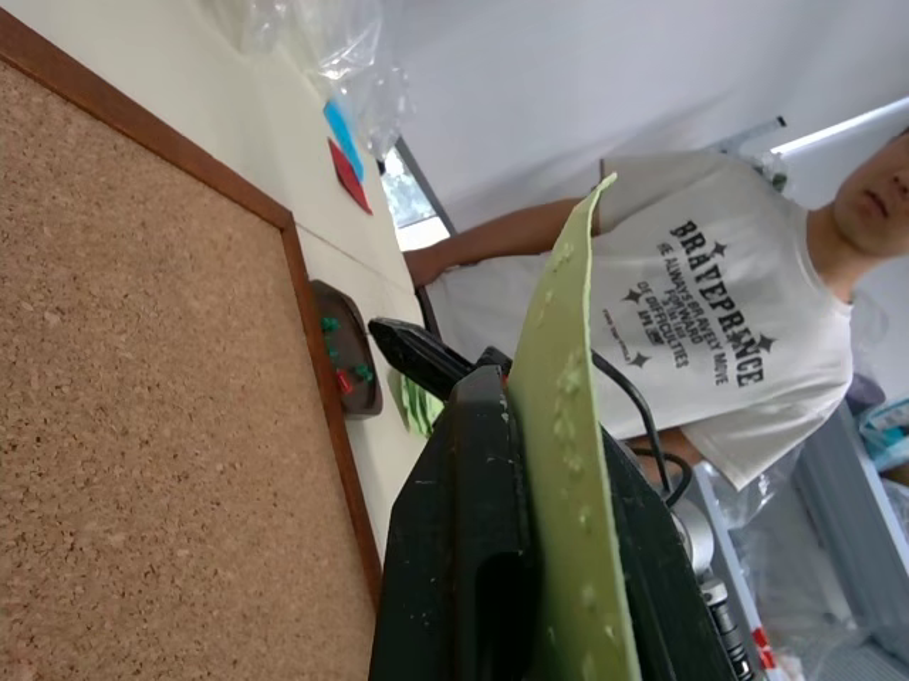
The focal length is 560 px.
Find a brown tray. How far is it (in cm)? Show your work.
Location: (361, 403)
Endpoints: (334, 288), (365, 418)
Span in the image = sqrt((365 - 334)**2 + (418 - 288)**2) = 134 px
Actual span ~ 9.1 cm
Distance from the camera = focal length * actual span / span in the image = 560 * 9.1 / 134 = 38.0 cm
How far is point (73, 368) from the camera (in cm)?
15.6
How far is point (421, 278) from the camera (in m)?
0.90
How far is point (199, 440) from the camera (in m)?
0.20
